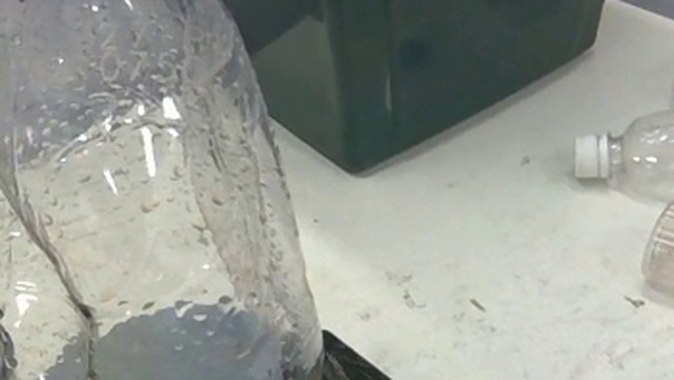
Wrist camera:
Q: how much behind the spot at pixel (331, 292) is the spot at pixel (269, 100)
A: About 0.147 meters.
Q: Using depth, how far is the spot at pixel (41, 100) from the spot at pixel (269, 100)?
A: About 0.647 meters.
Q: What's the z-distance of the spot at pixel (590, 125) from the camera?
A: About 0.699 meters.
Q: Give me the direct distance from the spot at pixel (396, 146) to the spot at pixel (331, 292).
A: About 0.148 meters.
